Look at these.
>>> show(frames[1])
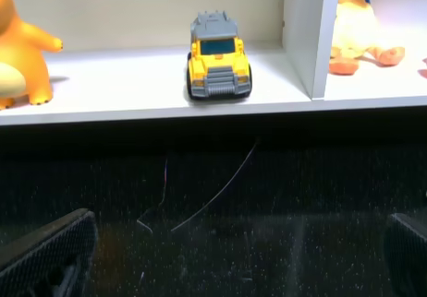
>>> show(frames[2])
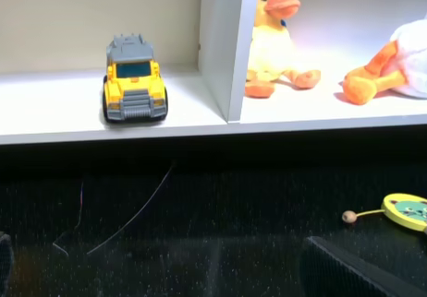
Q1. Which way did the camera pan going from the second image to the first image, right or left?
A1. left

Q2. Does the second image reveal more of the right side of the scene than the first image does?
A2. yes

